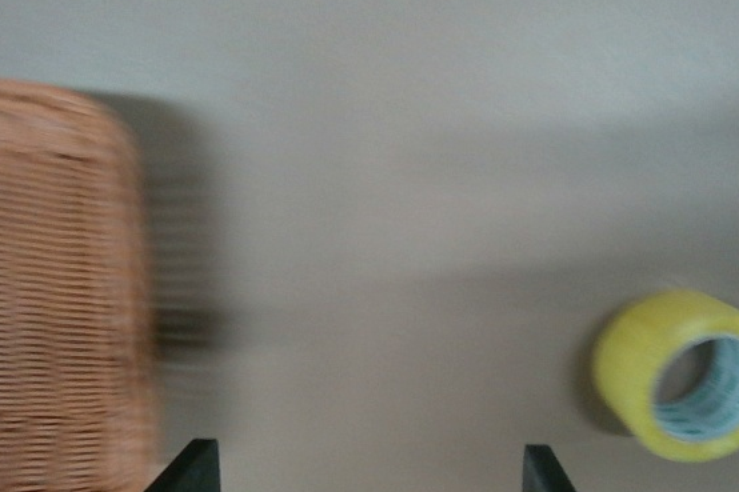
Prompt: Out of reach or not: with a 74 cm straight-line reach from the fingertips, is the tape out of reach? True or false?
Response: false

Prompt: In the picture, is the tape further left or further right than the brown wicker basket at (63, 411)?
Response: right

